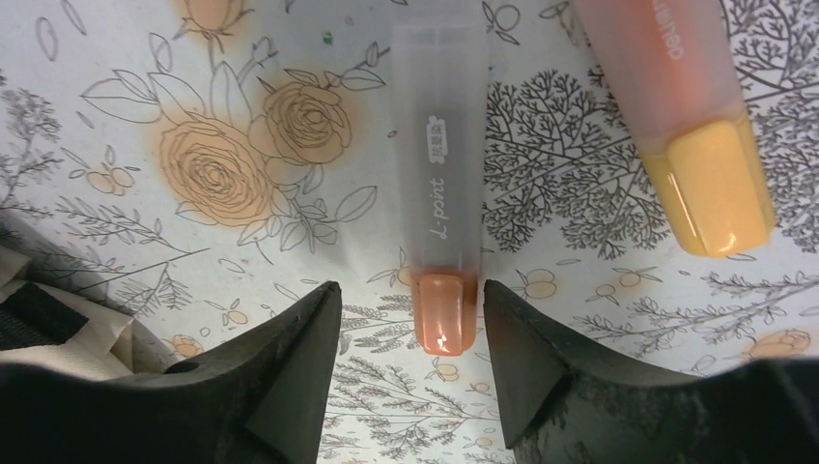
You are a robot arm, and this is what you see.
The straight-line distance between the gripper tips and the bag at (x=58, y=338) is 0.14 m.
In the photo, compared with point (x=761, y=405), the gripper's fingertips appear higher.
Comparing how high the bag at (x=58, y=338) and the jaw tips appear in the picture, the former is lower.
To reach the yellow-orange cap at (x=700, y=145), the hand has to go right.
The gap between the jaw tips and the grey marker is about 0.04 m.
